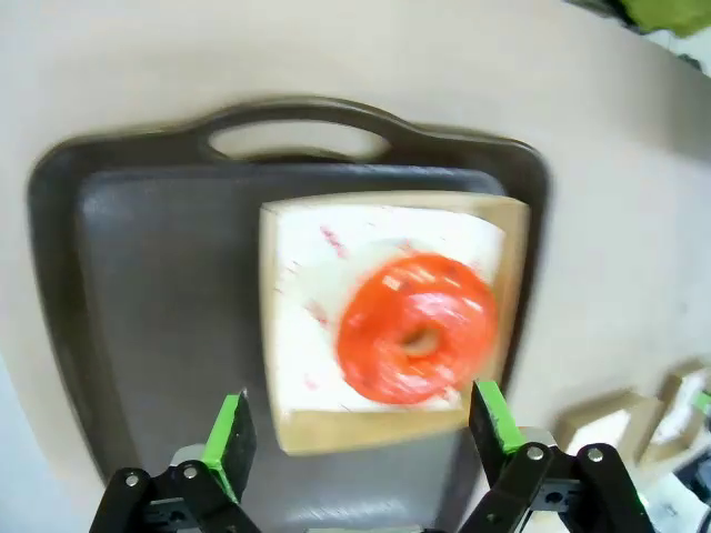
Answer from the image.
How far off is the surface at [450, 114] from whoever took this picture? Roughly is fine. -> 8 in
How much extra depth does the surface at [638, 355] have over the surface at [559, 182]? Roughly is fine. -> 3 in
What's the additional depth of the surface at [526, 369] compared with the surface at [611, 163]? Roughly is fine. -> 2 in
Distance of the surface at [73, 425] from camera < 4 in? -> no
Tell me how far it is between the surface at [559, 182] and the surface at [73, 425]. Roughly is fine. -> 15 in
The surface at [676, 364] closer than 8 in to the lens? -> no
